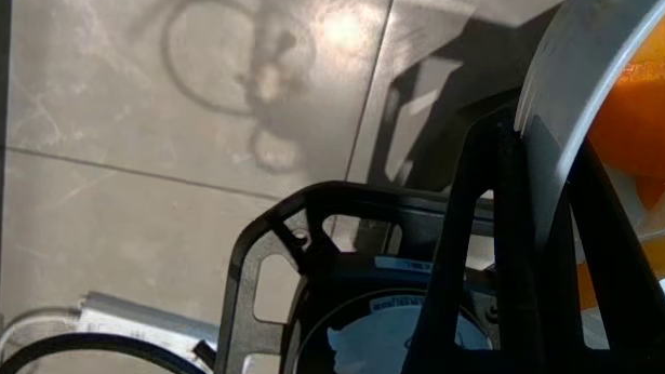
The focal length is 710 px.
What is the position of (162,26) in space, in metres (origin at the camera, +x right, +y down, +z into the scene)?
(-0.174, -0.170, 0.783)

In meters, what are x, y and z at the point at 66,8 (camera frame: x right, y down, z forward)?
(-0.266, -0.185, 0.776)

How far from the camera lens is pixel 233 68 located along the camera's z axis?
0.803 metres

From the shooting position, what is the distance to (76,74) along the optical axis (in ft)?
2.661

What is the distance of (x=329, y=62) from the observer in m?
0.794

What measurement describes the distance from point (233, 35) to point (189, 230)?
25.5 cm

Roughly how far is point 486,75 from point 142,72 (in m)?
0.378

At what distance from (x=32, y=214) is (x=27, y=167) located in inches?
2.44

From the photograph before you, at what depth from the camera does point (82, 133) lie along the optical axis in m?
0.845

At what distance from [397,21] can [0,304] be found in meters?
0.602

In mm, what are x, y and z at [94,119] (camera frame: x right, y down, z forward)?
(-256, -76, 836)

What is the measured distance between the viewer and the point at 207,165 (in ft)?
2.822

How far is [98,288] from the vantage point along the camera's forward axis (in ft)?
3.092

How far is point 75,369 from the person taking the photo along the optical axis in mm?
1006

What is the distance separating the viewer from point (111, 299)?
3.108ft

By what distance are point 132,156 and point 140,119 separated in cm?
4.8

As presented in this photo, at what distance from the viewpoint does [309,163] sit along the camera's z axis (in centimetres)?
85.5

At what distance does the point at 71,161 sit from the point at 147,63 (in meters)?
0.152
